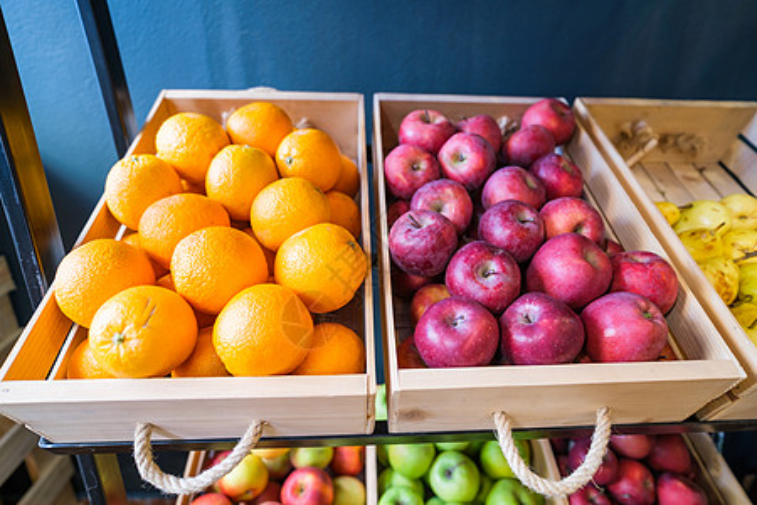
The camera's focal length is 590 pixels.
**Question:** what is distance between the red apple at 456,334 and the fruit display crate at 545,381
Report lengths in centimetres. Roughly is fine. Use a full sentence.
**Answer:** A straight line from the red apple at 456,334 to the fruit display crate at 545,381 would be 9 cm long.

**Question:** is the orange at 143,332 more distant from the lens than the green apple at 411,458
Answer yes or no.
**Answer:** No

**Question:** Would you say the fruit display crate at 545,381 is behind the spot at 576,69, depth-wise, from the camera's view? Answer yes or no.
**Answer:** No

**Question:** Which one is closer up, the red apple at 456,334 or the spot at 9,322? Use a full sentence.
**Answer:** Of the two, the red apple at 456,334 and the spot at 9,322, the one nearest the camera is the red apple at 456,334.

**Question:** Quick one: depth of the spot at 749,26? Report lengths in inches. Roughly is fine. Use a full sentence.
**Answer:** In this image, the depth of the spot at 749,26 is roughly 40 in.

